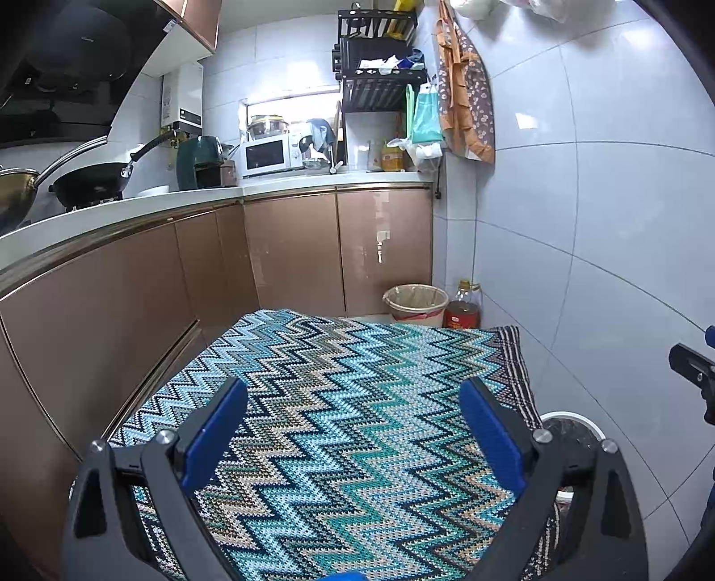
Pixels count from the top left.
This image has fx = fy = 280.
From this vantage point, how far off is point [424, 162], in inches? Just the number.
41
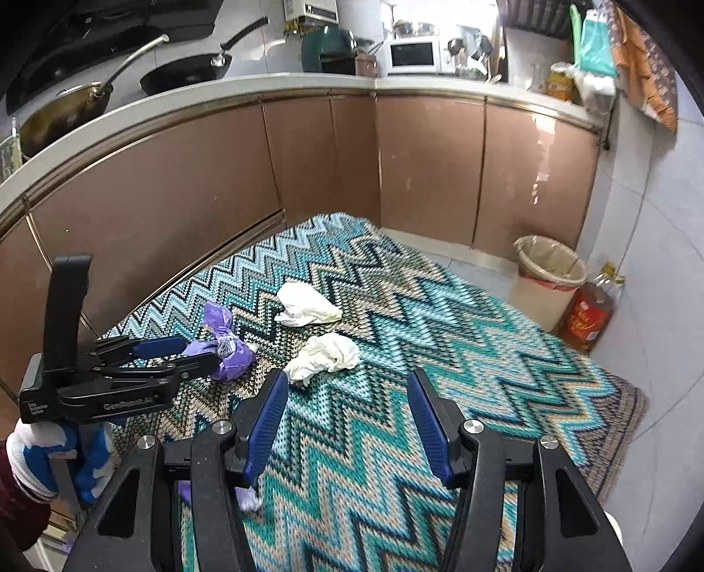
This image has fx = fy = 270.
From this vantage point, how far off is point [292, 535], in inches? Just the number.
6
